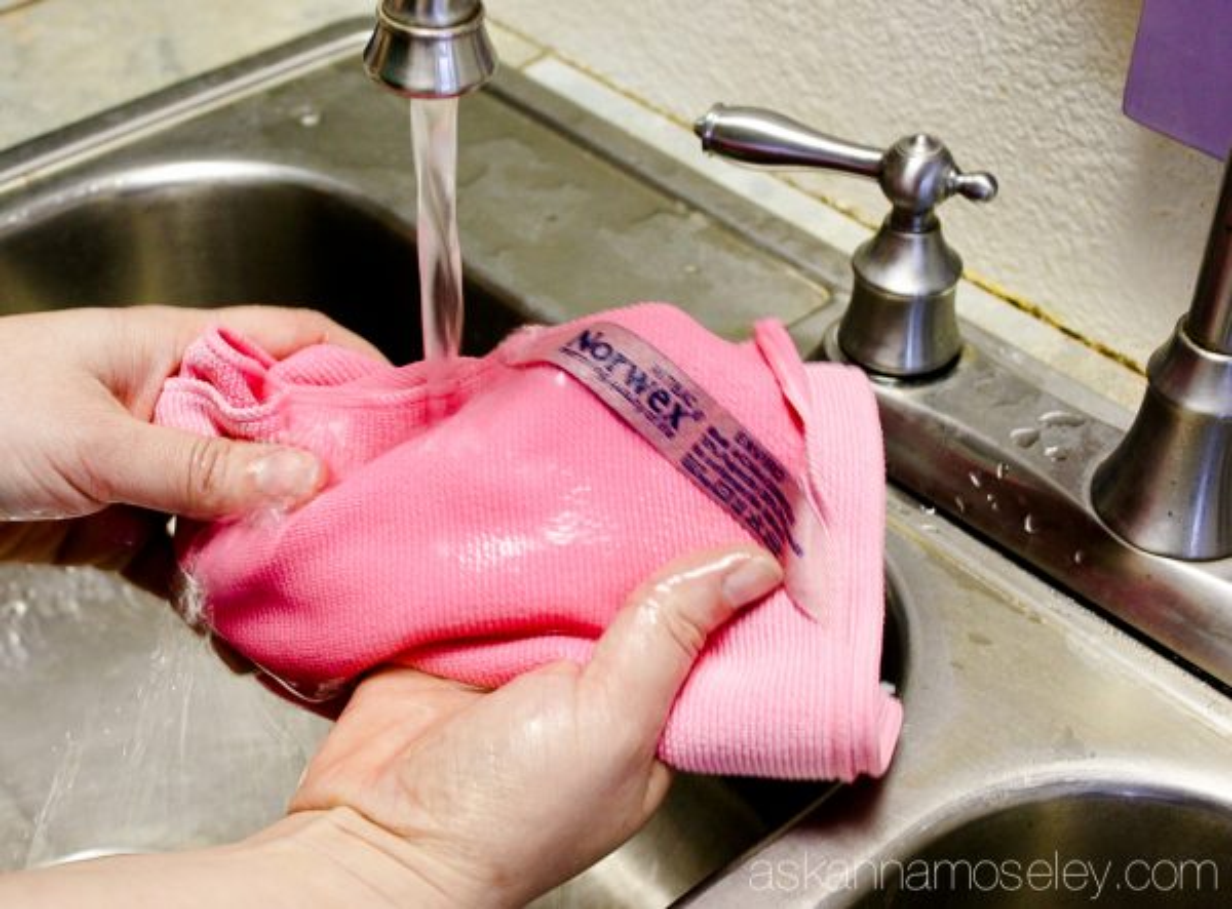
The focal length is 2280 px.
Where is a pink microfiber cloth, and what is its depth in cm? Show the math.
Pixel: (563, 520)
Endpoints: (157, 415), (877, 569)
Apparent size = √((877 - 157)² + (569 - 415)²) = 736 px
Actual size ≈ 19.9 cm
Depth = focal length · actual size / apparent size = 2280 · 19.9 / 736 = 61.6 cm
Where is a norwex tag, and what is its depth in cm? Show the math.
Pixel: (682, 427)
Endpoints: (547, 333), (803, 550)
Apparent size = √((803 - 547)² + (550 - 333)²) = 336 px
Actual size ≈ 9.1 cm
Depth = focal length · actual size / apparent size = 2280 · 9.1 / 336 = 61.8 cm
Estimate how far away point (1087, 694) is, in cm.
62.7
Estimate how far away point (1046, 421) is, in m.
0.672
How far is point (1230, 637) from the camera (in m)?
0.626
